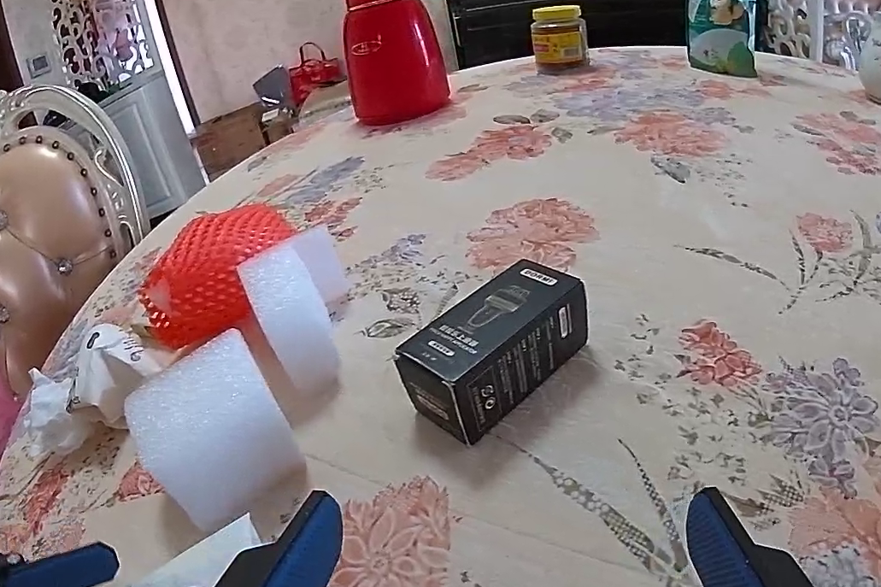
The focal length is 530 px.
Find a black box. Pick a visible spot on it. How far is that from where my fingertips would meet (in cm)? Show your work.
Where the fingertips would meet: at (518, 509), depth ≈ 12.9 cm
Black box: at (498, 359), depth ≈ 21.2 cm
Forward = object depth − fingertip depth = 21.2 − 12.9 = 8.3 cm
Right of the fingertips ≈ -0.8 cm
Down from the fingertips ≈ -3.8 cm
Total distance = √(forward² + right² + down²) = √(8.3² + (-0.8)² + (-3.8)²) = 9.2 cm
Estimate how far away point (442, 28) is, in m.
2.216
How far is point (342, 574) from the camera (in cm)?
18.4
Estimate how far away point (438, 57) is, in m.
0.623
